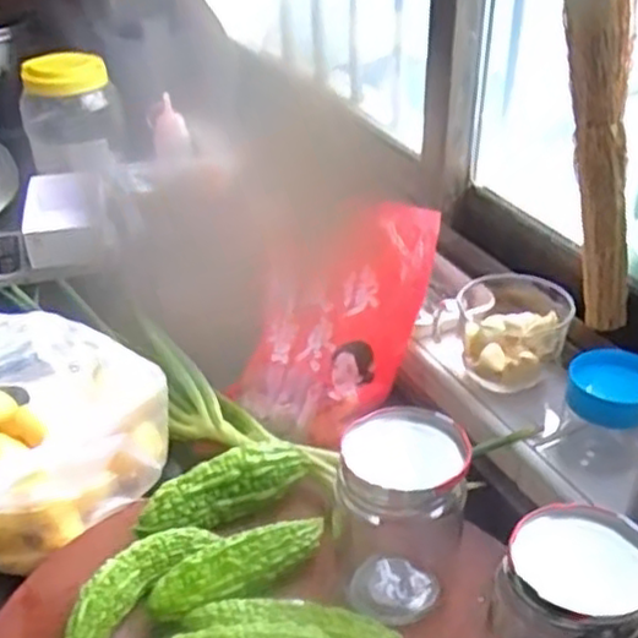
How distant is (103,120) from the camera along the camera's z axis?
4.923ft

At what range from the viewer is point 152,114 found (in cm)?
129.5

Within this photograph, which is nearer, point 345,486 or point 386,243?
point 345,486

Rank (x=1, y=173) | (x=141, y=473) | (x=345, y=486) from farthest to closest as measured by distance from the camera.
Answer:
(x=1, y=173) → (x=141, y=473) → (x=345, y=486)

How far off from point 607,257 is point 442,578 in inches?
12.49

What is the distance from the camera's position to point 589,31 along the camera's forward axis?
2.340 ft

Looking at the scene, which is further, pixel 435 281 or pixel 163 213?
pixel 163 213

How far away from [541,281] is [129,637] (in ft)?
1.59

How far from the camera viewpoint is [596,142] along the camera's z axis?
0.72m

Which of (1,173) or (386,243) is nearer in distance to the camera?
(386,243)

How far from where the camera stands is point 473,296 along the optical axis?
2.849ft

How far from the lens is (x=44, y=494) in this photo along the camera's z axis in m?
0.72

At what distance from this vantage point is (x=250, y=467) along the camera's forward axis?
2.244 feet

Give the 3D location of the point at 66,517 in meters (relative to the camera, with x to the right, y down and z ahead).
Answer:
(-0.226, 0.179, 0.725)

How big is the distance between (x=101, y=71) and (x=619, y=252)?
93.9 cm

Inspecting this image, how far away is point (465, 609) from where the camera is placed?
23.34 inches

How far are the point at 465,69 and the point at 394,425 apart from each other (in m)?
0.47

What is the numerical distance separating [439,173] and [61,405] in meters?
0.51

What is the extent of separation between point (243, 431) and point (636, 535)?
41.9 cm

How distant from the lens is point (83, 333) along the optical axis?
84.0 cm

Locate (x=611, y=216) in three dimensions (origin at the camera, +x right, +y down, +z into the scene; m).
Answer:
(0.251, -0.084, 0.728)

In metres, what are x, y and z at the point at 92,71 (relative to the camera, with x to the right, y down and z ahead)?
(-0.351, -0.372, 1.378)

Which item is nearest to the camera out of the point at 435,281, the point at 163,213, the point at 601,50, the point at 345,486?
the point at 345,486
